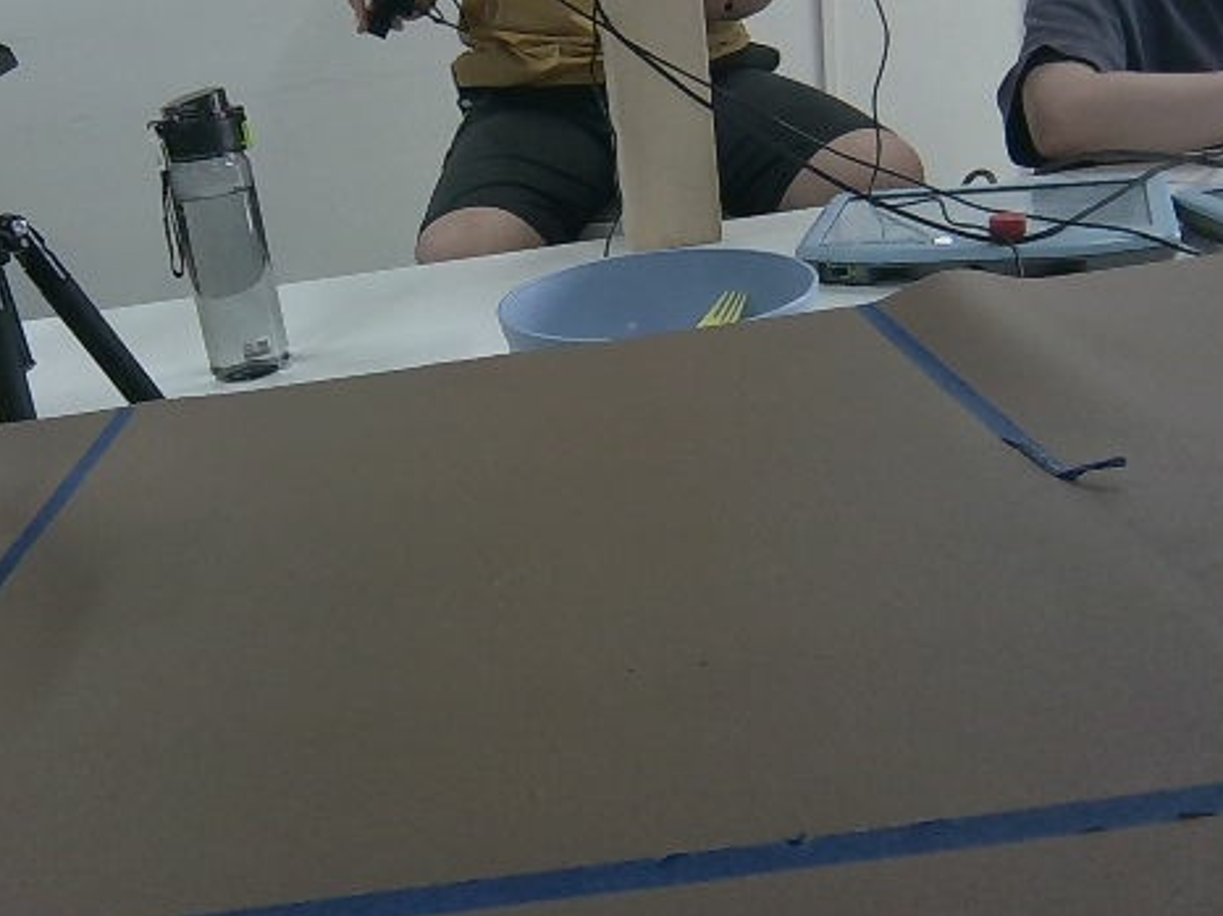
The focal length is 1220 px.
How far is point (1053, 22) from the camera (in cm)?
139.8
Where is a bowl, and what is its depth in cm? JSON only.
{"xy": [641, 292], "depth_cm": 83.1}
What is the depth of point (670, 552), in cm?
42.7
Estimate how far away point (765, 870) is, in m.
0.279
